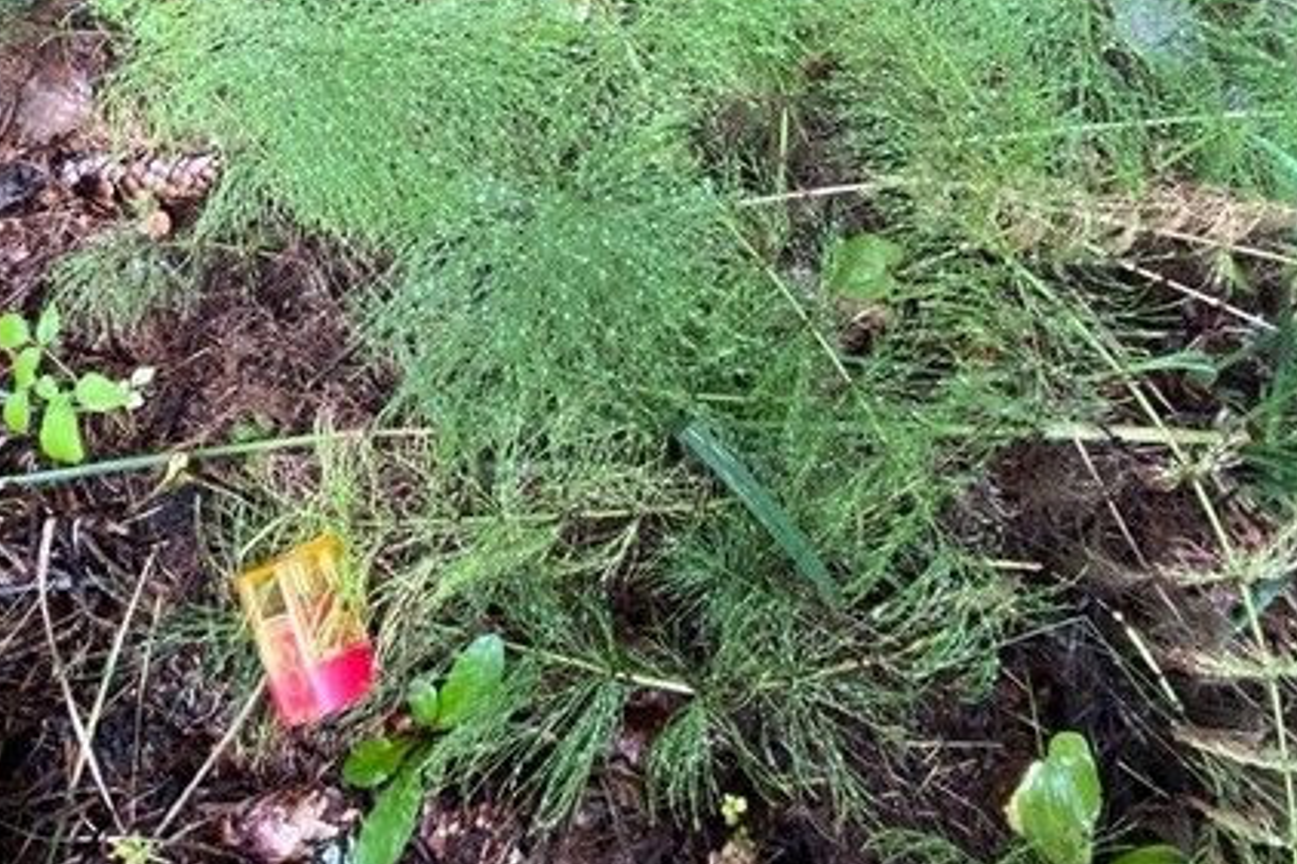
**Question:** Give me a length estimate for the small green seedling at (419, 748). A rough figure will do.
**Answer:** 4 inches

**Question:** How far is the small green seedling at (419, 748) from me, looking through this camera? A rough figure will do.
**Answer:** 28 inches

